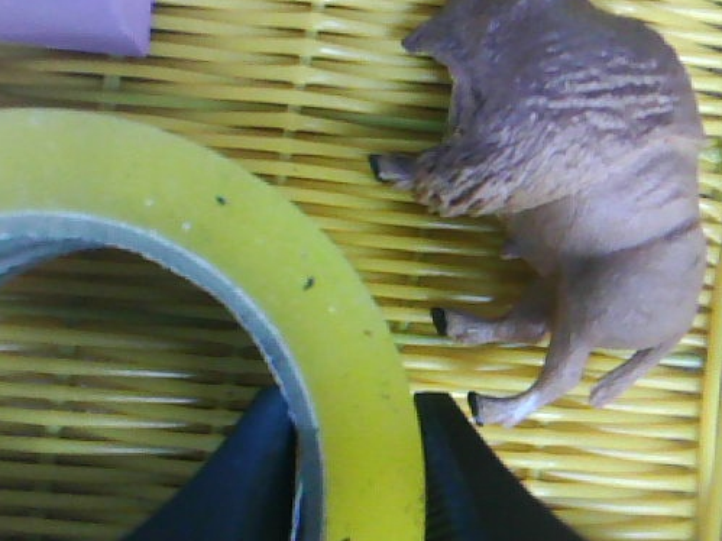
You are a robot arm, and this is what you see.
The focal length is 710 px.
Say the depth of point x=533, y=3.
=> 5.4 inches, roughly.
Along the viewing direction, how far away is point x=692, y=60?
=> Approximately 6.3 inches.
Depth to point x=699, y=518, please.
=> About 6.1 inches from the camera.
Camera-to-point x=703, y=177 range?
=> About 6.3 inches.
